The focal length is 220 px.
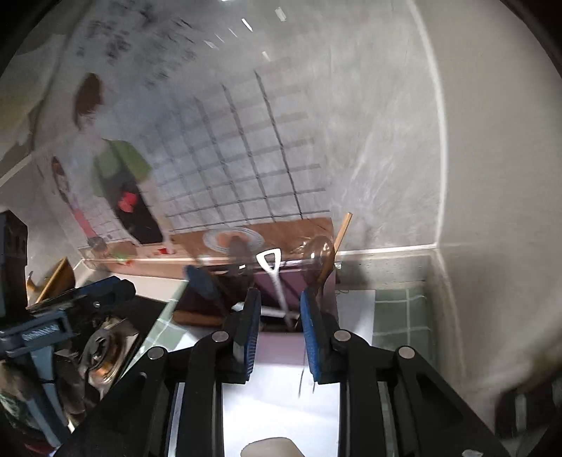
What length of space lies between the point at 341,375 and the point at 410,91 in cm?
24.0

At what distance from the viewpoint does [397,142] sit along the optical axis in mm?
190

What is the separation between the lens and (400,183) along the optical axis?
217 mm

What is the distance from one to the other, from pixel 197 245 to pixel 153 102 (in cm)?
26.3

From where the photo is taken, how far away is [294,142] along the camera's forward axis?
22.4cm

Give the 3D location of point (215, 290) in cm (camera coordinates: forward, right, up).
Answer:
(26.0, -8.3, -6.6)

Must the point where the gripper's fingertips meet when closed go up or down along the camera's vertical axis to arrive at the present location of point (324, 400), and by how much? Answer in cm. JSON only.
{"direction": "down", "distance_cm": 15.0}

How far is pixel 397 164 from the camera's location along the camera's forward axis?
20.5cm

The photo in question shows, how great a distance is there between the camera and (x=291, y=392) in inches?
8.41

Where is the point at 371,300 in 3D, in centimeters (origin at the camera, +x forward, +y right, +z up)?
(28.1, 13.1, -8.9)

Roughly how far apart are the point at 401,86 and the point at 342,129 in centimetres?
8.3

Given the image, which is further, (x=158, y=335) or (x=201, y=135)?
(x=158, y=335)

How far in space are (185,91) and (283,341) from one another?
307mm

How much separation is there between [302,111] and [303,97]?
1.6 centimetres

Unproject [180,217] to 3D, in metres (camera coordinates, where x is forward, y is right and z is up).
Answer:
(0.351, -0.177, 0.037)

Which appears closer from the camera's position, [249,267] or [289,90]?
[289,90]

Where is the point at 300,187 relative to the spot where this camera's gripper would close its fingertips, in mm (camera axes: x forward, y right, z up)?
(130, 23, 98)

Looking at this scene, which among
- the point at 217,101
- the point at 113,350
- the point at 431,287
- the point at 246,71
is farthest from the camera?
the point at 113,350

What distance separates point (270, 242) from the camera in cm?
32.9

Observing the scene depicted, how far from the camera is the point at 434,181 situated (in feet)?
0.66

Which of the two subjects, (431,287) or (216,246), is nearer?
(431,287)

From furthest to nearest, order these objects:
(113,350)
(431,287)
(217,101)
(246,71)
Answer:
(113,350) → (431,287) → (217,101) → (246,71)

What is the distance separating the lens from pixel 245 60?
172 millimetres

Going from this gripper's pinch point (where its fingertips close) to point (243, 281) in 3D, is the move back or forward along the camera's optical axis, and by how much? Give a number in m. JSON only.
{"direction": "forward", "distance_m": 0.127}

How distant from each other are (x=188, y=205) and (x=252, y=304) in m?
0.28

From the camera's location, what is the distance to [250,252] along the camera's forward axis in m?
0.35

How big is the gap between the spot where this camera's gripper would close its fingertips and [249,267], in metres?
0.14
